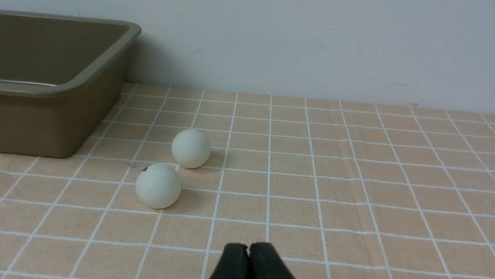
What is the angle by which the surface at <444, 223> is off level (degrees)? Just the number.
0

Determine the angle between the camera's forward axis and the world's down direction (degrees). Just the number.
59

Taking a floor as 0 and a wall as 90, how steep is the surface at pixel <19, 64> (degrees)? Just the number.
83

